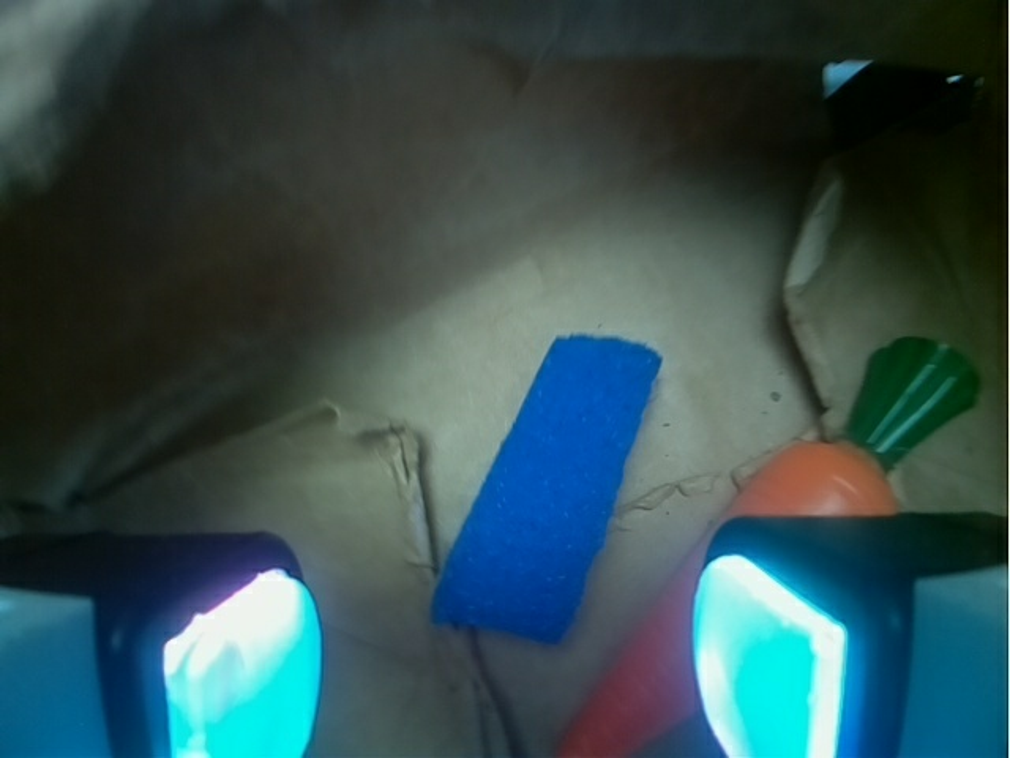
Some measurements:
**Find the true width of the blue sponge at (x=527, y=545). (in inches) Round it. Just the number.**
1

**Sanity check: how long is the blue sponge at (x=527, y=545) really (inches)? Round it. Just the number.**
3

